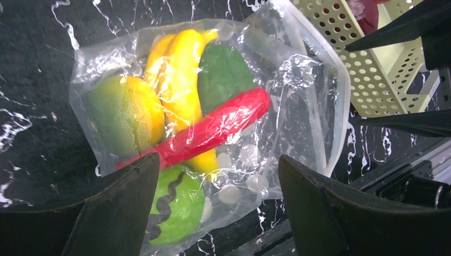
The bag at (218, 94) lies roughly 8.6 centimetres from the fingertips.
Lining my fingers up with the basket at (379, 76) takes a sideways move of 22.1 centimetres right.
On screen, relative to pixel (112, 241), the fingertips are higher.
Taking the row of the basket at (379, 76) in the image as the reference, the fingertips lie below it.
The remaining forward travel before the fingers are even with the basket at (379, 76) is 17.6 centimetres.
